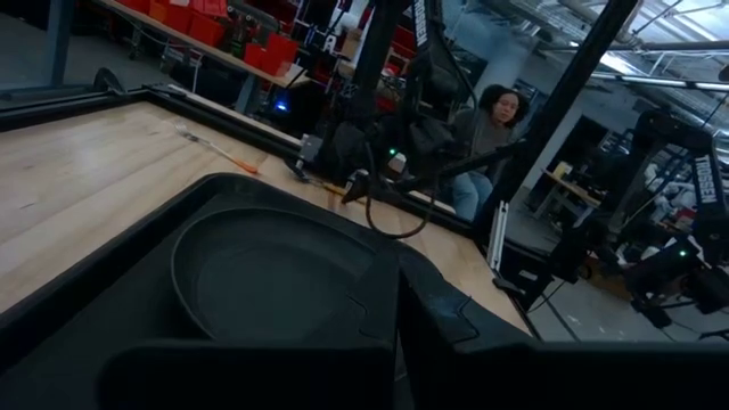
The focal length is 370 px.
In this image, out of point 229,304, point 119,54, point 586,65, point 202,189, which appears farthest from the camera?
point 119,54

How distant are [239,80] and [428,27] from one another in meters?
2.65

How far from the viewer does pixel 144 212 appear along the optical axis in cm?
40.5

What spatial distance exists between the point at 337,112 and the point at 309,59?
2728mm

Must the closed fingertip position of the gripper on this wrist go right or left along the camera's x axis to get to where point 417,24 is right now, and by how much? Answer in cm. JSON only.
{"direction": "right", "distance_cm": 7.1}

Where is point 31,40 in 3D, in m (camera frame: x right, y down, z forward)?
(-2.965, -1.483, 3.231)

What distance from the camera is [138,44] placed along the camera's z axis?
3776mm

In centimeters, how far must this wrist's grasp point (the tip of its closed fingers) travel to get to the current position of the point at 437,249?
61.0

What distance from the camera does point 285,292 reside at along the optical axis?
378 mm

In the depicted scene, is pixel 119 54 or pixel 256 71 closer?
pixel 256 71

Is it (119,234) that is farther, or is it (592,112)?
(592,112)

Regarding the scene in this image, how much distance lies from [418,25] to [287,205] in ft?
1.16

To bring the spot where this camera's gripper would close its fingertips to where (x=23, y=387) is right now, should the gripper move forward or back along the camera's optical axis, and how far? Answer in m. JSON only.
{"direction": "forward", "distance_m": 0.102}

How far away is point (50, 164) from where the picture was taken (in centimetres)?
40.5

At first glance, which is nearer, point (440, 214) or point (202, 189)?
point (202, 189)

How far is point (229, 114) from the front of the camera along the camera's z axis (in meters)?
0.81

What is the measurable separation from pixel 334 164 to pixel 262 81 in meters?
2.08

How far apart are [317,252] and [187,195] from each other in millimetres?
168

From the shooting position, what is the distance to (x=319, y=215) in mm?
550

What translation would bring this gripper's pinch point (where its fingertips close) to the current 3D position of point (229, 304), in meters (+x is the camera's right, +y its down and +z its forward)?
(-0.131, 0.066, 0.214)

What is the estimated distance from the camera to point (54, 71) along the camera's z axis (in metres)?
2.62

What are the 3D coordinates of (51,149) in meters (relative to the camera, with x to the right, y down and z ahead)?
(-0.372, -0.069, 0.430)

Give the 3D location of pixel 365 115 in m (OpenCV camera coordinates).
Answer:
(-0.003, -0.168, 0.671)

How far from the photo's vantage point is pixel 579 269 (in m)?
0.90

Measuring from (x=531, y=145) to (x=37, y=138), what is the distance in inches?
31.43

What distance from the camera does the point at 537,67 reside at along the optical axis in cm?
507.1

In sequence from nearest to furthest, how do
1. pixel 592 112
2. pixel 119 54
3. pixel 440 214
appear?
1. pixel 440 214
2. pixel 119 54
3. pixel 592 112
